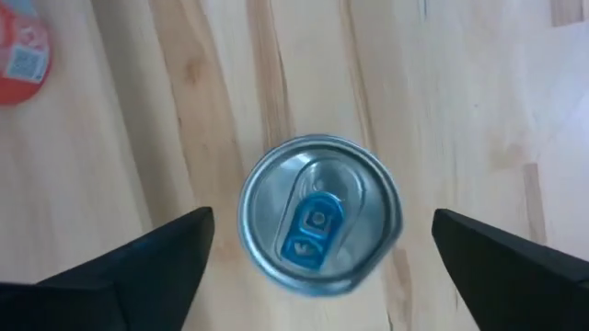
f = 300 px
Check whether the red can at (25, 49) sits less than 0.08 m away from the jaw tips. no
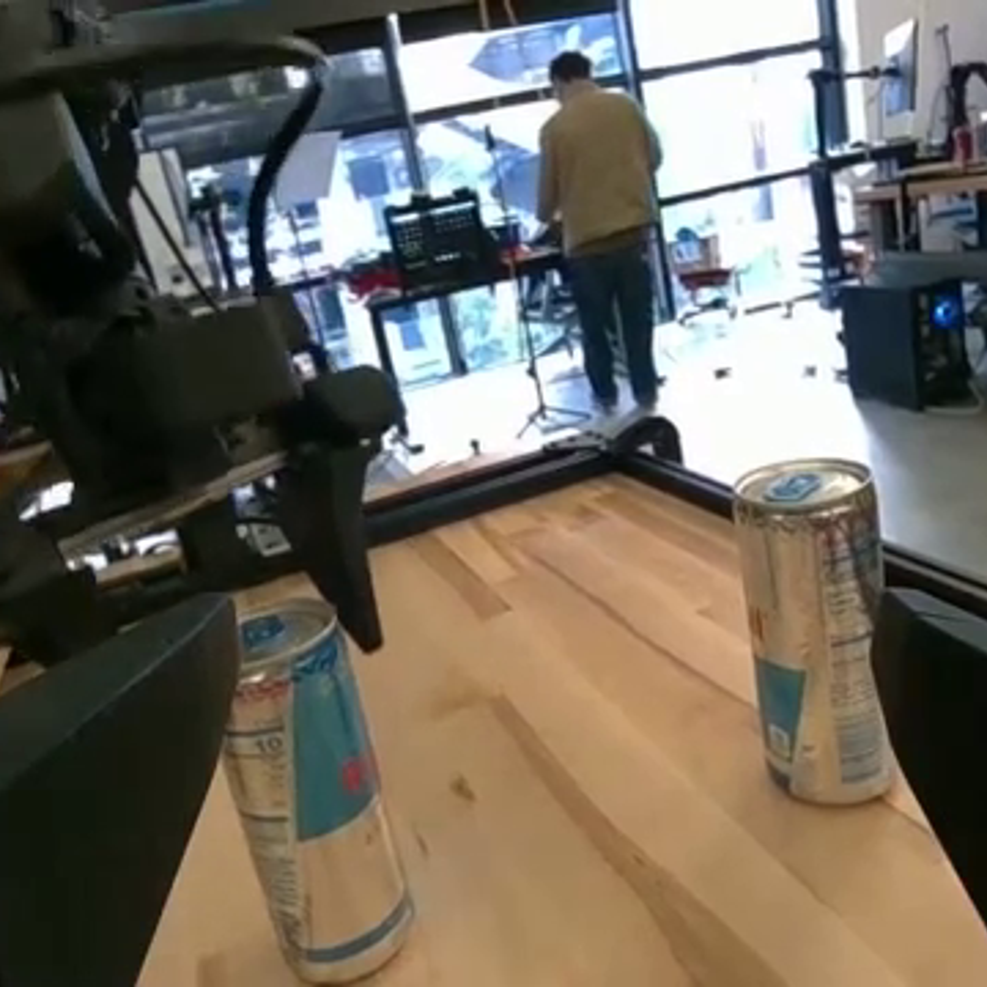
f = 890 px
Check whether the silver can at (804, 503) sits less than 0.5 m away from the jaw tips. yes
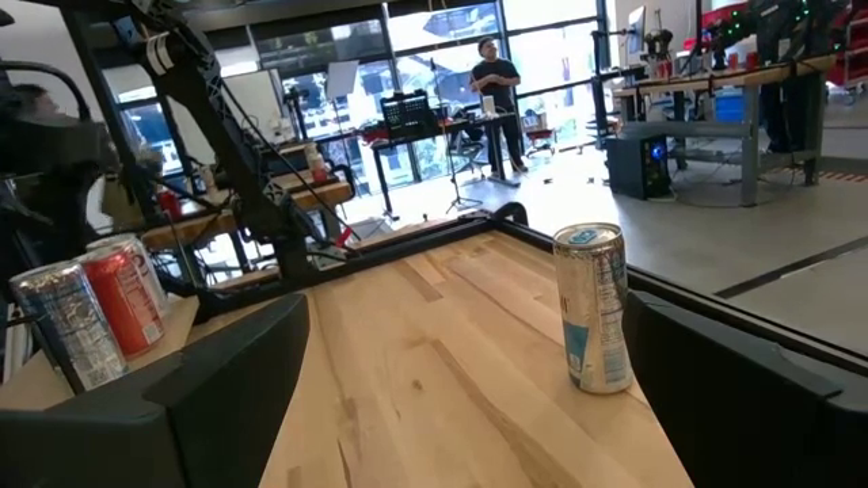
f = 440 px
Check whether the silver can at (589, 243) sits less than 0.57 m away from the jaw tips. yes
